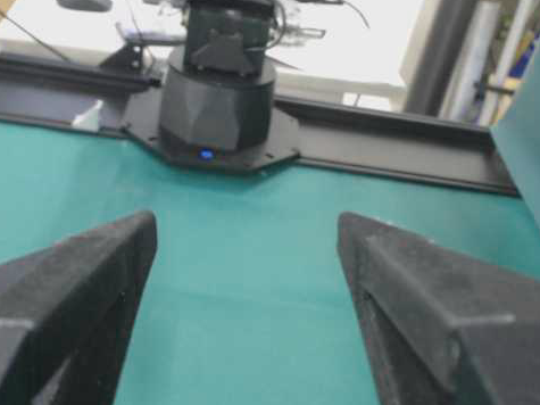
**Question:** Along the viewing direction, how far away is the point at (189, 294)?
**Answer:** Looks like 62.1 centimeters.

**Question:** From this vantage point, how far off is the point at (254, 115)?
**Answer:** Somewhere near 80.2 centimeters.

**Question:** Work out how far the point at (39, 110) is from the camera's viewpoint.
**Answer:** Roughly 85.5 centimeters.

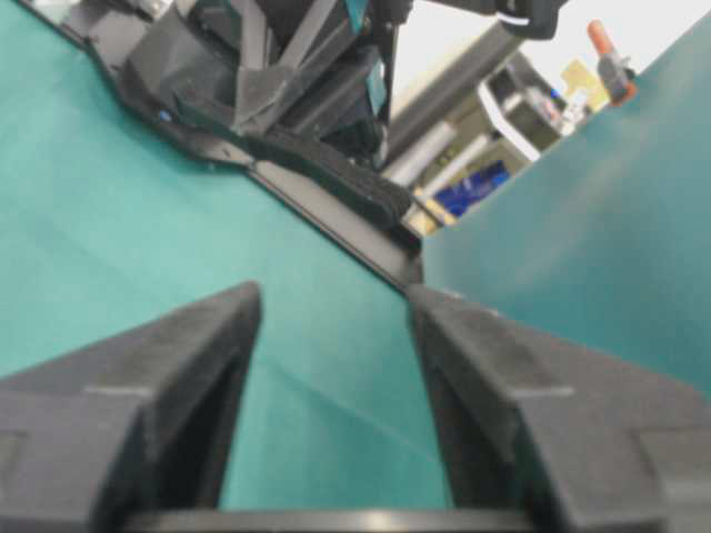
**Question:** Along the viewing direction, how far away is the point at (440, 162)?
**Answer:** Looks like 264.3 centimeters.

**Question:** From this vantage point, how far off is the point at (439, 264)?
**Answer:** Somewhere near 89.9 centimeters.

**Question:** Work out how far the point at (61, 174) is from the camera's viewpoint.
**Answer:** Roughly 55.6 centimeters.

